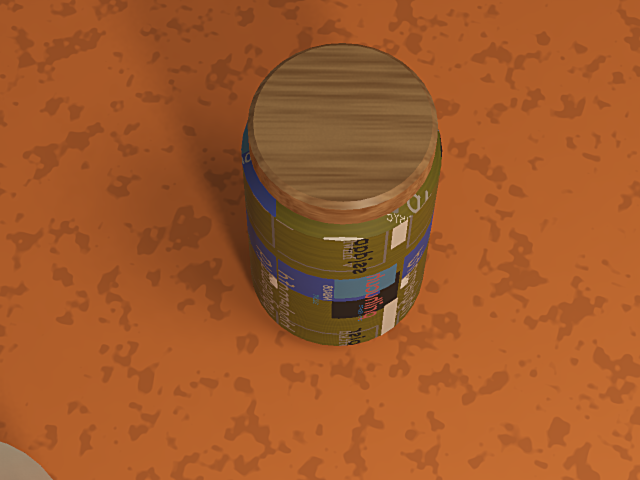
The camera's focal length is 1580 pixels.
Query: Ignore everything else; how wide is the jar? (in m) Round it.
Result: 0.07
